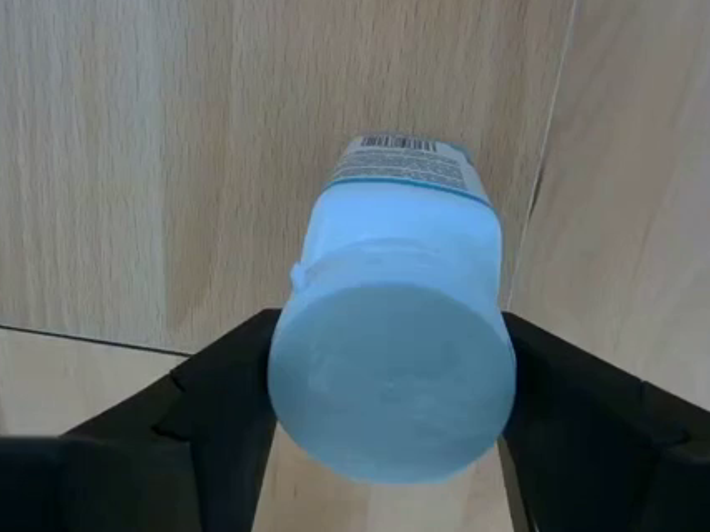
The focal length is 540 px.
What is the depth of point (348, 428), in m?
0.083
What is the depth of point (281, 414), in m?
0.084
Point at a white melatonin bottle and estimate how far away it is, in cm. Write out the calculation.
Position in the image: (398, 333)
Opposite edges: (283, 308), (499, 308)
Size in pixels = 499 - 283 = 216 px
Actual size ≈ 3.3 cm
Distance from the camera = focal length × actual size / size in pixels = 540 × 3.3 / 216 = 8.2 cm
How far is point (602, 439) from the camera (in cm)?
6.5
